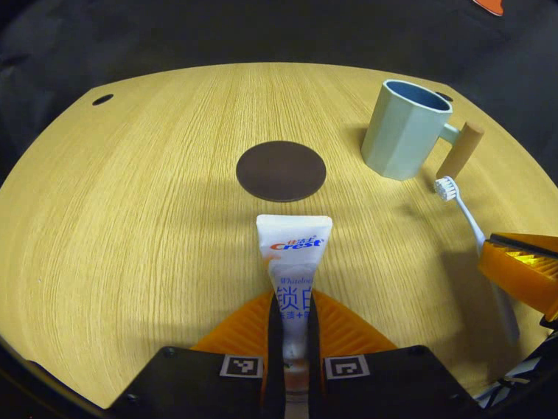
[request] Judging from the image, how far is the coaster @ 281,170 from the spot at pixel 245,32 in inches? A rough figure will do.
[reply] The distance is about 14 in.
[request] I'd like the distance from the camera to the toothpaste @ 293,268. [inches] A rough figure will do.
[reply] Looks like 5 in.
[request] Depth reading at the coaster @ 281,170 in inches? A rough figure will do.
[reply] Roughly 9 in.
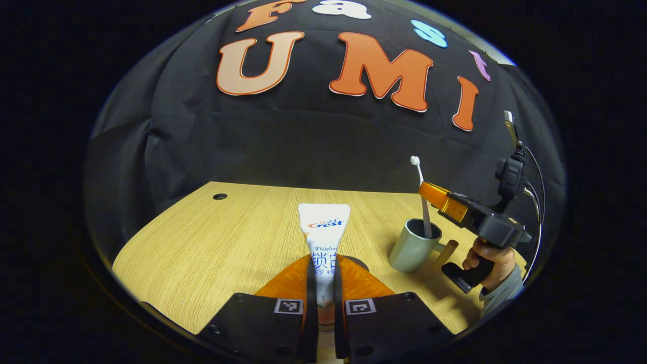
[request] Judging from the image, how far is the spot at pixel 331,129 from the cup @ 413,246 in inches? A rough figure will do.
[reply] The distance is about 17 in.
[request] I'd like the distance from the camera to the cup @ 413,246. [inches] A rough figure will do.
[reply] Looks like 9 in.
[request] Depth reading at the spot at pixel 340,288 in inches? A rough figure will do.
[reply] Roughly 3 in.
